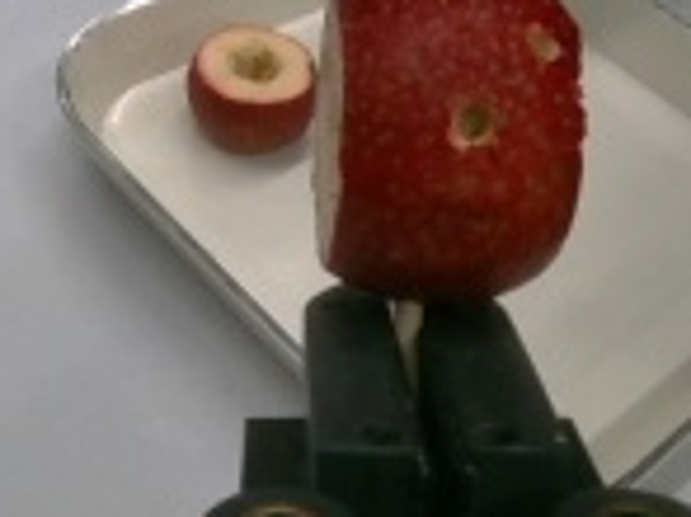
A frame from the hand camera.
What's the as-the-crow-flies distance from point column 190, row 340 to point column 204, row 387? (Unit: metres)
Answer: 0.011 metres
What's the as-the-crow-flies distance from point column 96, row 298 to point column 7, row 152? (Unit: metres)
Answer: 0.046 metres
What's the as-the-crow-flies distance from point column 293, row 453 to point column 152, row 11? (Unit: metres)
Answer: 0.170 metres
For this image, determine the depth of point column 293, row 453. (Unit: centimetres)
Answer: 8.8 centimetres
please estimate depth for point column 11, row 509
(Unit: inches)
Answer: 6.6 inches
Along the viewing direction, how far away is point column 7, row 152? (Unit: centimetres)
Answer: 22.3 centimetres
